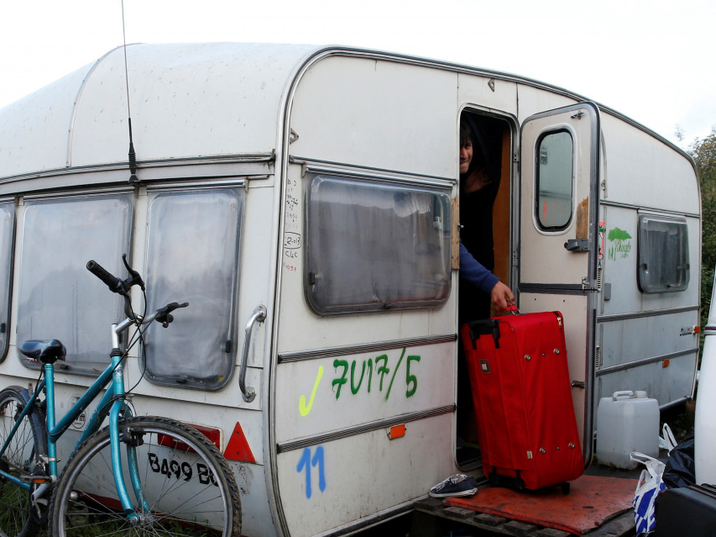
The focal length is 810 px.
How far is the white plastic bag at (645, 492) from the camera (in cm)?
358.8
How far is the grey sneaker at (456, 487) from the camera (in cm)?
471.5
